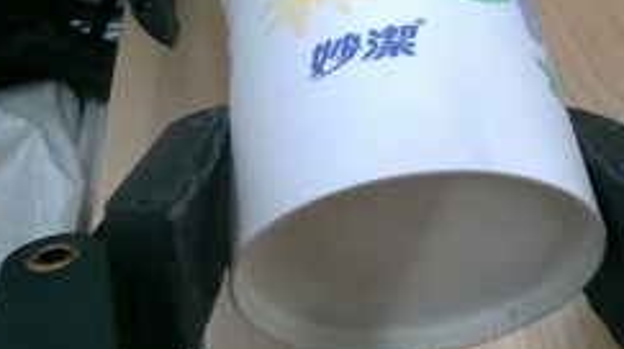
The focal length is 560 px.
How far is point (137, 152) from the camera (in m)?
0.287
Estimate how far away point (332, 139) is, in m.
0.070
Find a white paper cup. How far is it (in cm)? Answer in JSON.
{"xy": [419, 227], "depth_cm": 7.6}
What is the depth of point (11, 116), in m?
0.289
